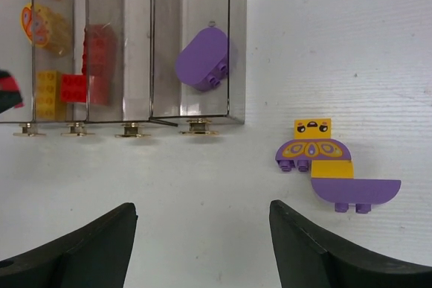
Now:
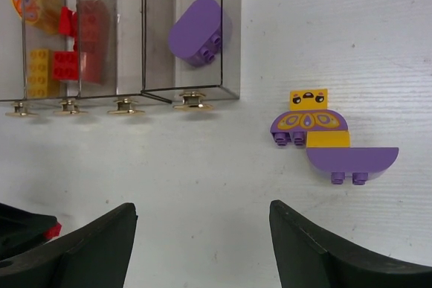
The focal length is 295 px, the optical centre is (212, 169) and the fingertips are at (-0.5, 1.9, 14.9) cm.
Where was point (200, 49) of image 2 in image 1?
[206, 76]
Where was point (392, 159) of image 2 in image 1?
[394, 192]
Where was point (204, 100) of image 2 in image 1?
[210, 124]
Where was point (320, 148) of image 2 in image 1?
[324, 178]
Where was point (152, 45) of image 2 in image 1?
[159, 70]
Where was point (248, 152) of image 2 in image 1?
[253, 177]
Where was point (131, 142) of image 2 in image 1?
[137, 163]
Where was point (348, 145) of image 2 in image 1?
[351, 176]
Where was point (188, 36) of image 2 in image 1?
[195, 64]
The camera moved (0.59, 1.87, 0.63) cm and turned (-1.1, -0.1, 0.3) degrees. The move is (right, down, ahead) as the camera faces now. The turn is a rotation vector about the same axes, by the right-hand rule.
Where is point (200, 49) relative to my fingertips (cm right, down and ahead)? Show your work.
Same point in image 1: (206, 76)
Lens distortion: small
With the camera's turn undone = (206, 76) rotated by (1.1, 0.1, -0.3) degrees = (206, 70)
Shift in y = 70 - 49 = 21 px
Pixels from centre = 70 - 169 = -99 px
Depth = (focal length × move down - pixels from centre × move ahead) / shift = (295 × 1.87 - (-99) × 0.63) / 21 = (551.65 - (-62.37)) / 21 = 614.02 / 21 = 29.2 cm
Right of the camera = (x - centre x) × depth / focal length = (200 - 212) × 29.2 / 295 = -1.2 cm
Down from the camera = (y - centre y) × depth / focal length = (49 - 169) × 29.2 / 295 = -11.9 cm
From the fingertips = (right, down, depth) - fingertips = (-1.2, -11.9, 29.2) - (-0.5, 1.9, 14.9) = (-0.7, -13.8, 14.3) cm
Between the fingers? no
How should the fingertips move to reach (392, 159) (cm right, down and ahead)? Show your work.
Same point in image 1: (394, 192)
Lens distortion: small
With the camera's turn undone = (394, 192) rotated by (1.1, 0.1, -0.3) degrees = (395, 185)
Shift in y = 185 - 159 = 26 px
Pixels from centre = 185 - 169 = 16 px
Depth = (focal length × move down - pixels from centre × move ahead) / shift = (295 × 1.87 - 16 × 0.63) / 26 = (551.65 - 10.08) / 26 = 541.57 / 26 = 20.8 cm
Right of the camera = (x - centre x) × depth / focal length = (392 - 212) × 20.8 / 295 = 12.7 cm
Down from the camera = (y - centre y) × depth / focal length = (159 - 169) × 20.8 / 295 = -0.7 cm
From the fingertips = (right, down, depth) - fingertips = (12.7, -0.7, 20.8) - (-0.5, 1.9, 14.9) = (13.2, -2.6, 5.9) cm
Between the fingers? no
